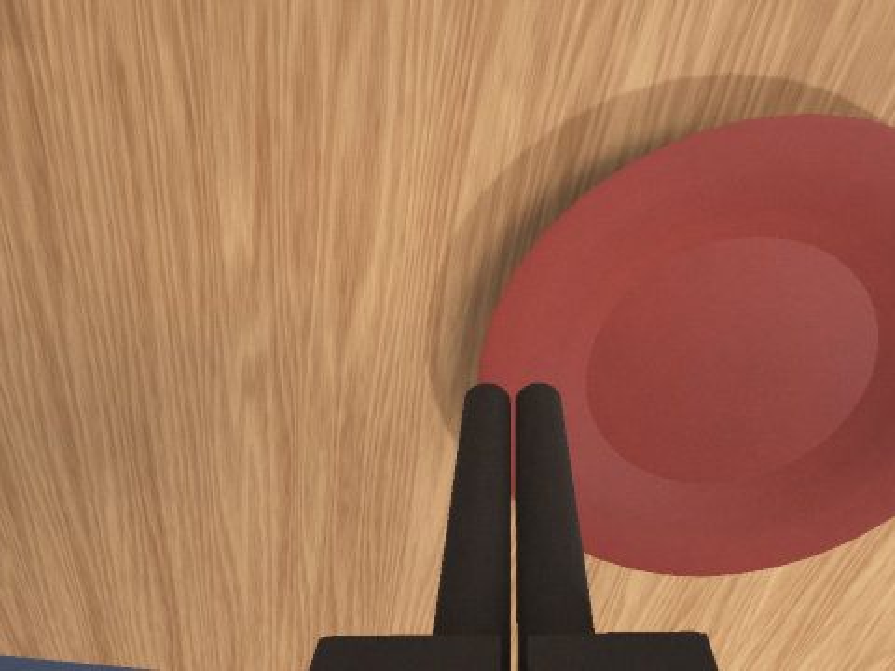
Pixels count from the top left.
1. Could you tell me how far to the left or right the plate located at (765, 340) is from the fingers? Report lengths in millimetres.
Right 122 mm.
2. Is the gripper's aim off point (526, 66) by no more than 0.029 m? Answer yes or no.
No.
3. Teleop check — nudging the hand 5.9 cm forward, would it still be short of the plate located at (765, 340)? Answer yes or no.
Yes.
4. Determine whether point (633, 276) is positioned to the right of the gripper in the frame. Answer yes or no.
Yes.
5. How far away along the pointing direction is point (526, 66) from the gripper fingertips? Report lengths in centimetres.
14.2 cm.
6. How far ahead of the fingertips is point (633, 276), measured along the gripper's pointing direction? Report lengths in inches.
5.5 in.
